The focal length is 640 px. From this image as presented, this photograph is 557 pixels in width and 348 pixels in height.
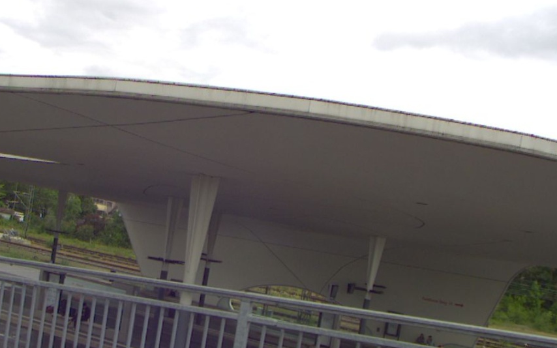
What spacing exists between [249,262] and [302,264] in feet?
13.5

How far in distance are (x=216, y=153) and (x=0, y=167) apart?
21607 mm

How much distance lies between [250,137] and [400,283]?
34.6 meters

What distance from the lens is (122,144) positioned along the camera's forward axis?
13.7 meters

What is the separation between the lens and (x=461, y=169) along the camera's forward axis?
12419mm

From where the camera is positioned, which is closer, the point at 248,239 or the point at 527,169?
the point at 527,169

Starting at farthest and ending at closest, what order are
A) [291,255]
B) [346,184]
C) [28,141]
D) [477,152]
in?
[291,255] > [28,141] > [346,184] > [477,152]

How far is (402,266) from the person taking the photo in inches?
1764

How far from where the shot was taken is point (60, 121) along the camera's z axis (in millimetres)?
13256

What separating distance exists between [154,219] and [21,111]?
129ft

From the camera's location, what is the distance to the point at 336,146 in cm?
1209

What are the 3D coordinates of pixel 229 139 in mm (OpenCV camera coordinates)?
(-934, -626, 12399)

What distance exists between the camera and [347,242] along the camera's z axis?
45754mm

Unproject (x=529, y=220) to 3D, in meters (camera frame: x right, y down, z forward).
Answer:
(5.36, 1.05, 15.44)

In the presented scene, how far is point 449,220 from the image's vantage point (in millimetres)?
18318

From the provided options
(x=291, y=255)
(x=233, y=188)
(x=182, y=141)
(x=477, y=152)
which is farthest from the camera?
(x=291, y=255)

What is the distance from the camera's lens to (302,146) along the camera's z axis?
40.0ft

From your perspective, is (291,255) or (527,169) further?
(291,255)

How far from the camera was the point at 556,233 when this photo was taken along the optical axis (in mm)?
17252

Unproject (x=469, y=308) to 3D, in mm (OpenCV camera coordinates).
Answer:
(11879, 8301, 43171)

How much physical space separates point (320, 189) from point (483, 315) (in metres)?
31.2

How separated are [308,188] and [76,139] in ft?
17.8
